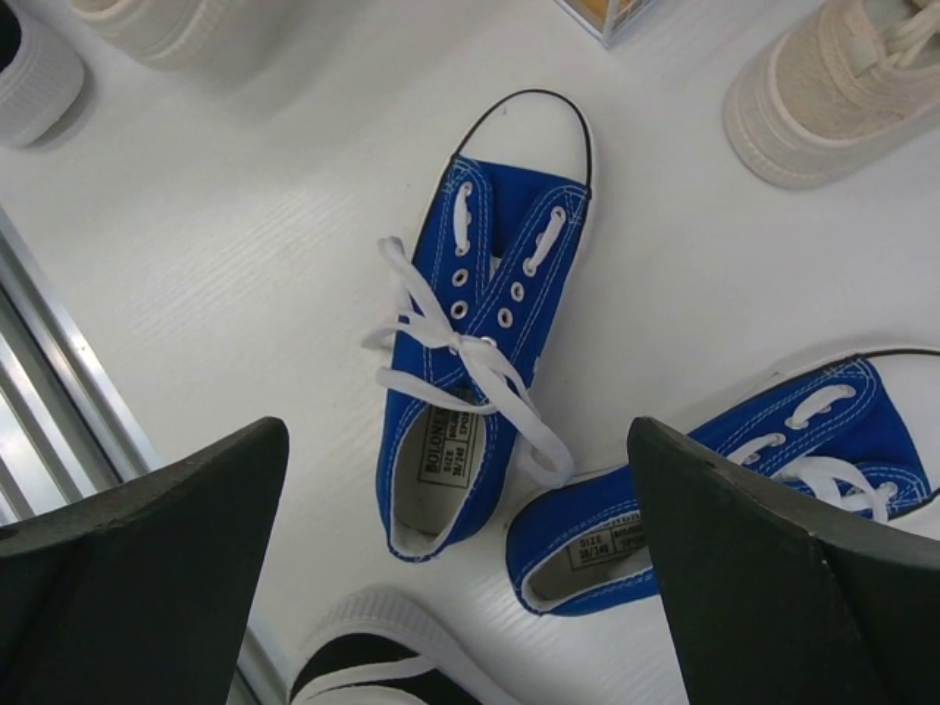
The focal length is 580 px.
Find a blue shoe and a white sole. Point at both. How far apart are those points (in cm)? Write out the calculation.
Blue shoe: pixel (481, 285), depth ≈ 27.7 cm
White sole: pixel (771, 143), depth ≈ 30.2 cm
Difference in the image plane ≈ 17.4 cm
Depth difference = 30.2 - 27.7 = 2.5 cm
Total distance = sqrt(difference in the image plane^2 + depth difference^2) = sqrt(17.4^2 + 2.5^2) = 17.6 cm
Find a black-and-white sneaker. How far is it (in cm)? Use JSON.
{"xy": [379, 649], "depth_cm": 26.6}
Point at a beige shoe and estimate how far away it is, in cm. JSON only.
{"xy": [846, 88], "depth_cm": 25.9}
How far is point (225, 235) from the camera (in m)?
0.35
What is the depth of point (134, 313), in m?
0.35
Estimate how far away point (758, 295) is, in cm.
32.2
